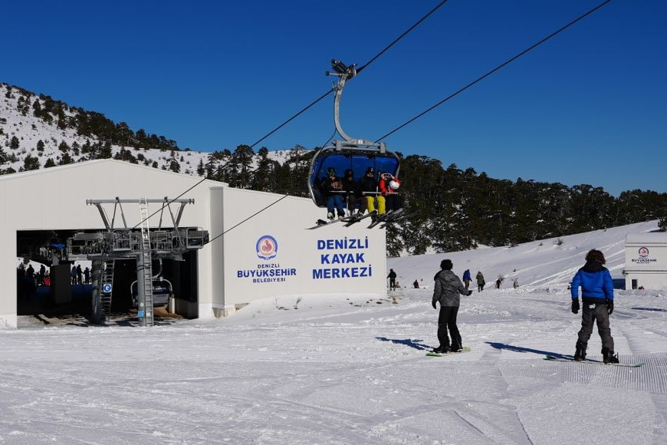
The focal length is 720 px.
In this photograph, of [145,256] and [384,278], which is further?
[384,278]

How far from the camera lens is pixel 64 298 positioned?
31995mm

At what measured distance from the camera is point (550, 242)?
52.7 meters

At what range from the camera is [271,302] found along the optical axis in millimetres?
24741

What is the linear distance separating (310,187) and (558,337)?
4831 mm

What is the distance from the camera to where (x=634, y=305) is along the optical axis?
66.6ft

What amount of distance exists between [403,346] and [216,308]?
15540mm

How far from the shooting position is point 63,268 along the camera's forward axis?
3127 cm

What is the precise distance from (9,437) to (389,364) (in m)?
4.84

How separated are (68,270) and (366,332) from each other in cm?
2218

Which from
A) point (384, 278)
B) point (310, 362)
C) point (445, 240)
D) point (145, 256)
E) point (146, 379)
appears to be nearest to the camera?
point (146, 379)

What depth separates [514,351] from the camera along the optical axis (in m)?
9.78

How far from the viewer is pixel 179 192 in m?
24.9

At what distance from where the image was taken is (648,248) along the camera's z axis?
3489 centimetres

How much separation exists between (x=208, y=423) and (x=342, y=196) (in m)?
7.71

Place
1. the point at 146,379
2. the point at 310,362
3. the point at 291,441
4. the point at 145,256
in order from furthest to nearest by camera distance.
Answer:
1. the point at 145,256
2. the point at 310,362
3. the point at 146,379
4. the point at 291,441

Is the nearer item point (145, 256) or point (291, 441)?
point (291, 441)

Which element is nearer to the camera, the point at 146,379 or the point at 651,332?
the point at 146,379

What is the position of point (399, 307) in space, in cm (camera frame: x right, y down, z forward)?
(182, 235, 2013)

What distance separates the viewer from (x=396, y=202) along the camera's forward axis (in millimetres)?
13083

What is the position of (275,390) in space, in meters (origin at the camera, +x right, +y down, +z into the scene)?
(-0.56, 1.61, 6.91)

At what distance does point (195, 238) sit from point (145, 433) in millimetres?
19233

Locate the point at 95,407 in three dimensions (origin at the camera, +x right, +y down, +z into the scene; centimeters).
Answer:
(-199, 154, 598)
